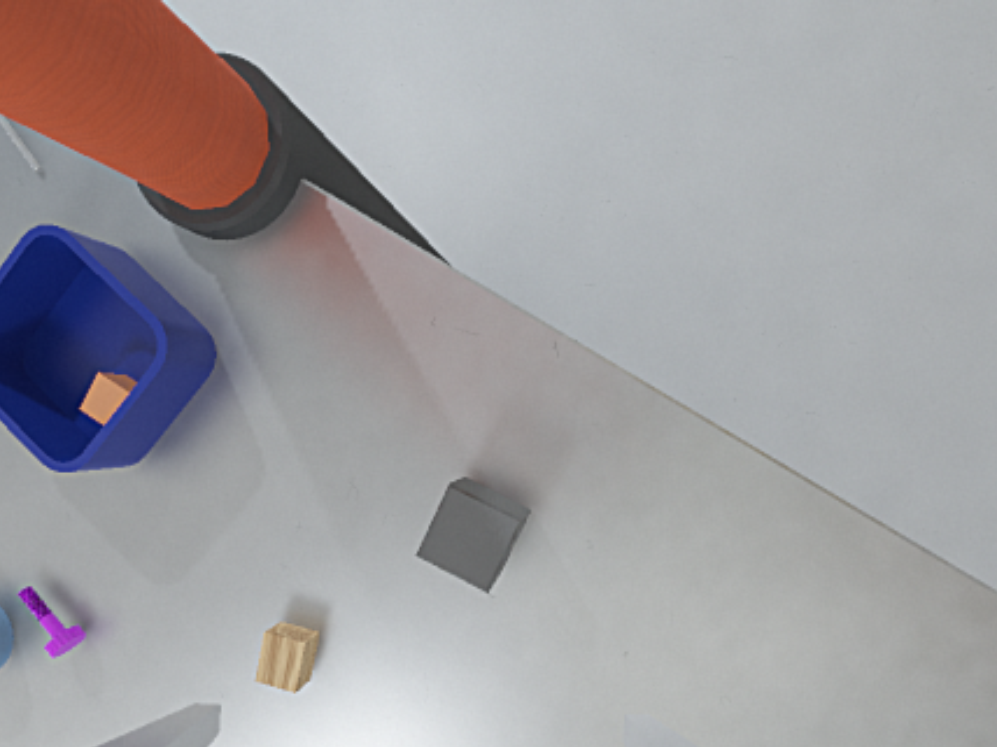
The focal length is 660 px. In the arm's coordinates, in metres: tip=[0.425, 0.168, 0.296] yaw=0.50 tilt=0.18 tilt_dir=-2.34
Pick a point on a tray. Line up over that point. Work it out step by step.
Tray: pixel (71, 338)
Spot straight below the gripper: (537, 529)
Error right in the picture ≈ -0.265 m
Error up in the picture ≈ 0.092 m
Picture right, in the arm's axes = (cos(yaw), sin(yaw)) = (cos(0.50), sin(0.50)) = (0.878, 0.479)
Picture up, in the arm's axes = (-sin(yaw), cos(yaw)) = (-0.479, 0.878)
Move = error right · picture right + error up · picture up = -0.265 · (0.878, 0.479) + 0.092 · (-0.479, 0.878) = (-0.277, -0.046) m
Goal = tip + move = (0.425, 0.168) + (-0.277, -0.046) = (0.148, 0.122) m
Distance to move = √((-0.277)² + (-0.046)²) = 0.281 m
Already lined up (within 0.02 m)? 0.281 ≥ 0.02, so no
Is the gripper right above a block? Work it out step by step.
Block: pixel (474, 534)
Spot straight below the gripper: (537, 529)
Error right in the picture ≈ -0.025 m
Error up in the picture ≈ 0.002 m
Picture right, in the arm's axes = (cos(yaw), sin(yaw)) = (cos(0.50), sin(0.50)) = (0.878, 0.479)
Picture up, in the arm's axes = (-sin(yaw), cos(yaw)) = (-0.479, 0.878)
Move = error right · picture right + error up · picture up = -0.025 · (0.878, 0.479) + 0.002 · (-0.479, 0.878) = (-0.023, -0.010) m
Goal = tip + move = (0.425, 0.168) + (-0.023, -0.010) = (0.402, 0.158) m
Distance to move = √((-0.023)² + (-0.010)²) = 0.025 m
Lined up (within 0.02 m)? 0.025 ≥ 0.02, so no
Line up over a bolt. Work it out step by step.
Bolt: pixel (52, 624)
Spot straight below the gripper: (537, 529)
Error right in the picture ≈ -0.267 m
Error up in the picture ≈ -0.068 m
Picture right, in the arm's axes = (cos(yaw), sin(yaw)) = (cos(0.50), sin(0.50)) = (0.878, 0.479)
Picture up, in the arm's axes = (-sin(yaw), cos(yaw)) = (-0.479, 0.878)
Move = error right · picture right + error up · picture up = -0.267 · (0.878, 0.479) + (-0.068) · (-0.479, 0.878) = (-0.202, -0.188) m
Goal = tip + move = (0.425, 0.168) + (-0.202, -0.188) = (0.223, -0.020) m
Distance to move = √((-0.202)² + (-0.188)²) = 0.276 m
Already lined up (within 0.02 m)? 0.276 ≥ 0.02, so no
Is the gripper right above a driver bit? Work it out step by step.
Driver bit: pixel (17, 143)
Spot straight below the gripper: (537, 529)
Error right in the picture ≈ -0.298 m
Error up in the picture ≈ 0.201 m
Picture right, in the arm's axes = (cos(yaw), sin(yaw)) = (cos(0.50), sin(0.50)) = (0.878, 0.479)
Picture up, in the arm's axes = (-sin(yaw), cos(yaw)) = (-0.479, 0.878)
Move = error right · picture right + error up · picture up = -0.298 · (0.878, 0.479) + 0.201 · (-0.479, 0.878) = (-0.358, 0.034) m
Goal = tip + move = (0.425, 0.168) + (-0.358, 0.034) = (0.067, 0.202) m
Distance to move = √((-0.358)² + 0.034²) = 0.360 m
Lined up (within 0.02 m)? 0.360 ≥ 0.02, so no
